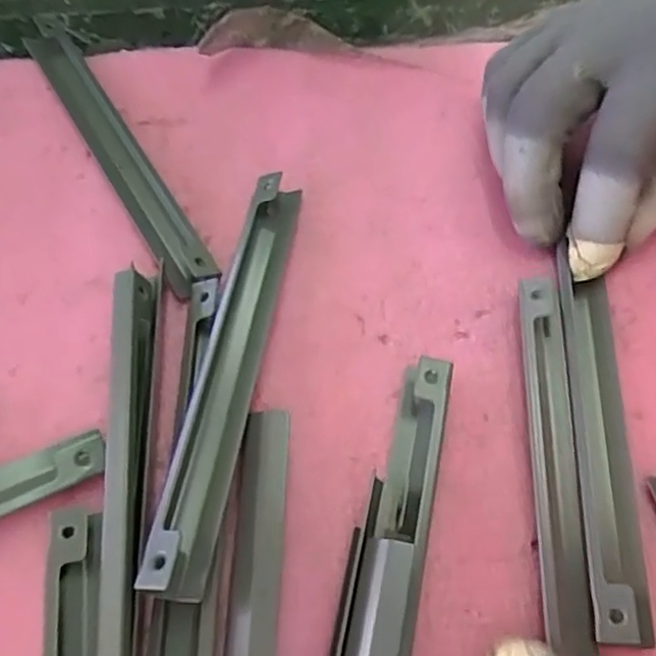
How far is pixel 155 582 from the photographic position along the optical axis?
161 millimetres

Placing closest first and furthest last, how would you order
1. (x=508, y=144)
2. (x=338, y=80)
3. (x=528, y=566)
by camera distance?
(x=528, y=566)
(x=508, y=144)
(x=338, y=80)

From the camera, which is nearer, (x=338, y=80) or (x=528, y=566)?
(x=528, y=566)

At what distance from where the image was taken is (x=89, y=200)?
0.24 metres

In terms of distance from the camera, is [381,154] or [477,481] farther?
[381,154]

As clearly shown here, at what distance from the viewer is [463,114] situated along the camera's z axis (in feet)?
0.90

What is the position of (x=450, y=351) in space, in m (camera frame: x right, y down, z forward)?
(0.042, 0.008, 0.221)

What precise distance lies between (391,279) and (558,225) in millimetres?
61

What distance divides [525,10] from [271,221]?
0.580 ft

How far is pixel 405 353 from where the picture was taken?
21.9 centimetres

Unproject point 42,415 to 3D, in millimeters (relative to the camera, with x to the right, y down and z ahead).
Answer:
(-90, 27, 205)

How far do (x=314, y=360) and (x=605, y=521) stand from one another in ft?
0.34

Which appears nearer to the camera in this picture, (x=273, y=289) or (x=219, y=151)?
(x=273, y=289)

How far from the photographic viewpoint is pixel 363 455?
0.664ft

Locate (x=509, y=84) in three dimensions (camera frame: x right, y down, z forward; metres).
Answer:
(0.064, -0.085, 0.228)

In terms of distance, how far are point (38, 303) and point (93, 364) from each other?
3.2 cm

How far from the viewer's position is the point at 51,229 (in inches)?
9.38

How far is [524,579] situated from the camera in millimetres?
188

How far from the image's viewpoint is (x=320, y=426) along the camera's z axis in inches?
8.15

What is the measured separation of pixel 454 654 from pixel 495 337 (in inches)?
3.94

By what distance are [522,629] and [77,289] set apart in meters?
0.18

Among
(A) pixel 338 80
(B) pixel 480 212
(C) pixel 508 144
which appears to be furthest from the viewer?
(A) pixel 338 80

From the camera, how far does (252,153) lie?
0.26 m
